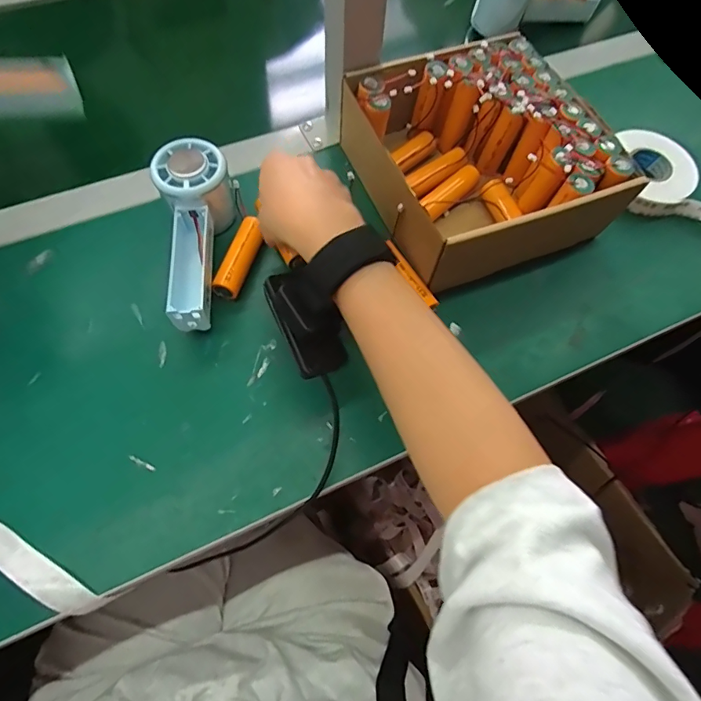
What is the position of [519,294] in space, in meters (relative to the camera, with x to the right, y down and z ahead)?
(0.146, -0.049, 0.391)

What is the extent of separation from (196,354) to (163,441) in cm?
7.1

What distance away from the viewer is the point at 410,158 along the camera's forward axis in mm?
423

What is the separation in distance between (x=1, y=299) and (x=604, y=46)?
0.68m

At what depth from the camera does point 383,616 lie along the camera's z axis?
46.5 cm

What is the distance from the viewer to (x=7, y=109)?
0.38m

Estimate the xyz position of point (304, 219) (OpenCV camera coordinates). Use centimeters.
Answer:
(-2.8, -7.9, 27.3)

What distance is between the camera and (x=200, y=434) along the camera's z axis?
33.2 centimetres

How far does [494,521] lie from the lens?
0.20m

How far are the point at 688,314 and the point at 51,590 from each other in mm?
525

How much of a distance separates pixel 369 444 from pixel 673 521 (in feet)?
3.46

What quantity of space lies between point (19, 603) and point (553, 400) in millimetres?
776

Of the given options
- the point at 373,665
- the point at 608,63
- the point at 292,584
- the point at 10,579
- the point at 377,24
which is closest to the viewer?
the point at 10,579

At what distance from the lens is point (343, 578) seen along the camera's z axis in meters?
0.48

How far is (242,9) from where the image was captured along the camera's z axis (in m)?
0.67

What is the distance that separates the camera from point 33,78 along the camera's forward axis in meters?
0.37

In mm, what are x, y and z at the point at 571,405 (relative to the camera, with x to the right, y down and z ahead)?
(382, 96, 781)

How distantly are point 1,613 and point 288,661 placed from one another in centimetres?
22.0

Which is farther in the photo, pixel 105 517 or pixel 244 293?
pixel 244 293

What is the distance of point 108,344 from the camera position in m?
0.36

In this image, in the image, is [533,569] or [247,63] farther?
[247,63]

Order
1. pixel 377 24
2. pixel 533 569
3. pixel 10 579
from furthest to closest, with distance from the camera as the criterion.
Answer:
pixel 377 24
pixel 10 579
pixel 533 569
